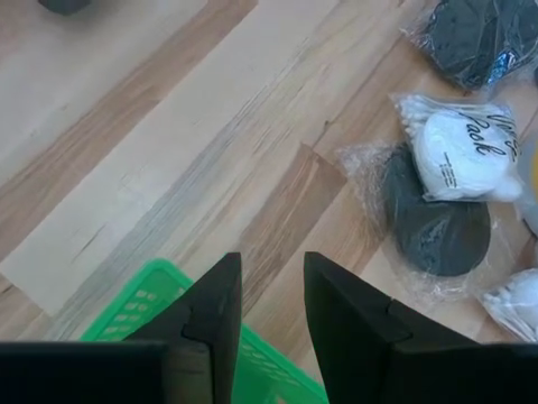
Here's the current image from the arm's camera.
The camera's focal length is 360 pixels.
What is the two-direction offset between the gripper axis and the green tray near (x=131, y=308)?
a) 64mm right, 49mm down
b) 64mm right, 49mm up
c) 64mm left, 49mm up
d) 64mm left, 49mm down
d)
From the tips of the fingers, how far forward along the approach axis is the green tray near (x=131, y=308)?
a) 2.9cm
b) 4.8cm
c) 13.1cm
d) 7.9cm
b)
